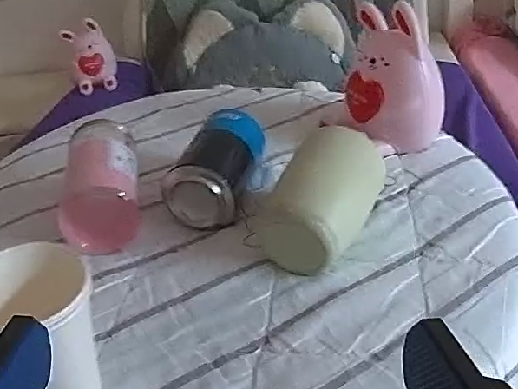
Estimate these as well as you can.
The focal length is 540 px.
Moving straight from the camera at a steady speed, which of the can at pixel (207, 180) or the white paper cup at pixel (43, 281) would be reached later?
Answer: The can
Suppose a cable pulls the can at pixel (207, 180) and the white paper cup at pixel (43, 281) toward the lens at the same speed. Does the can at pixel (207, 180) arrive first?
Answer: No
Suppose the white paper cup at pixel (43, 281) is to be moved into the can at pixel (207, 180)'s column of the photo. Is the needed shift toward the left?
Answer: No
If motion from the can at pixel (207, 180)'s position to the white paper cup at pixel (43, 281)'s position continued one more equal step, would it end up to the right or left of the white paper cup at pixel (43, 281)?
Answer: Left
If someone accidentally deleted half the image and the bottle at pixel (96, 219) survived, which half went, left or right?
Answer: Right
